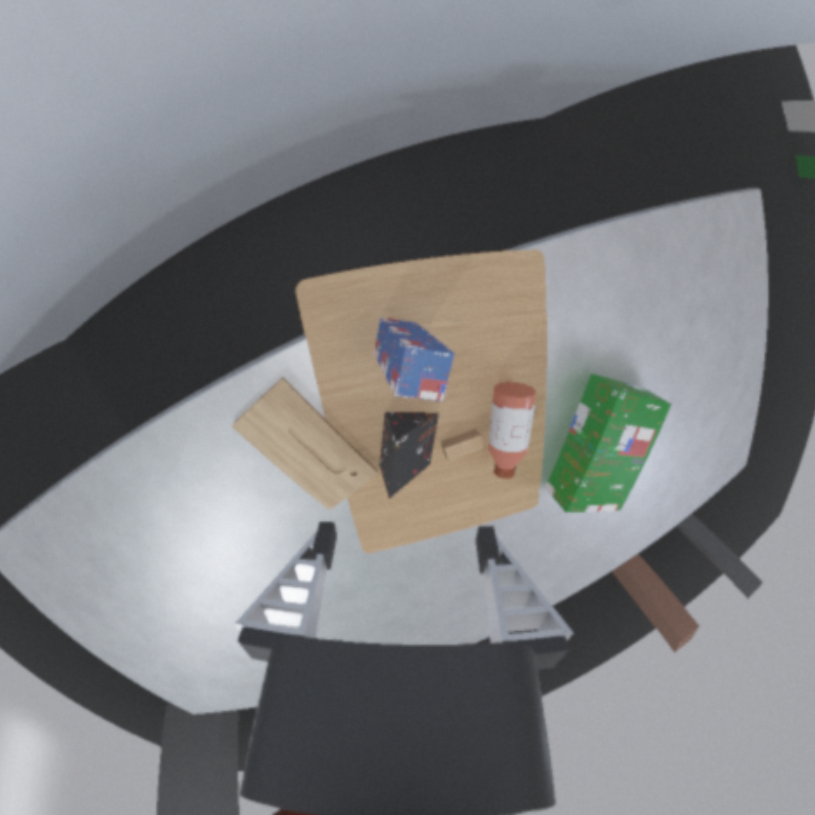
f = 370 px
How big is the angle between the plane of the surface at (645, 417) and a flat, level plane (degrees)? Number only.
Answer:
0
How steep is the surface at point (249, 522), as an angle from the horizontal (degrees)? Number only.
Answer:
0
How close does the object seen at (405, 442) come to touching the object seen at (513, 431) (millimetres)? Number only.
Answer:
67
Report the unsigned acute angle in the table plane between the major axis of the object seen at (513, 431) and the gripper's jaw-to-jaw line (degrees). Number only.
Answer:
88
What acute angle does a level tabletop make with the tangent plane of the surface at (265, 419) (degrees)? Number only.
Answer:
0
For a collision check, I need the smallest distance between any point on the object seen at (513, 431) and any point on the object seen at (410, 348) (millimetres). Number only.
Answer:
109
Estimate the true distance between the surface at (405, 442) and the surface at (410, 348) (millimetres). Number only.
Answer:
146
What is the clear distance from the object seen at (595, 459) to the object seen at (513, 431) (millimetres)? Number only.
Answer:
92
